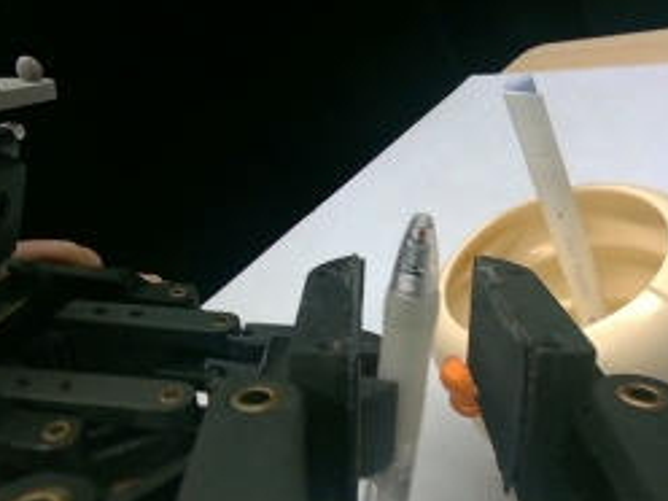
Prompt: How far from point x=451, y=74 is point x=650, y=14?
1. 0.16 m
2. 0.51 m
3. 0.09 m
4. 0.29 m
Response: 2

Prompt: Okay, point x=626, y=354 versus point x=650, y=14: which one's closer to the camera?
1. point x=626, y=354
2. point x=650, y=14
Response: 1

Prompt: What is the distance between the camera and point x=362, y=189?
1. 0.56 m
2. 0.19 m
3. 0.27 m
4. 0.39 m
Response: 1

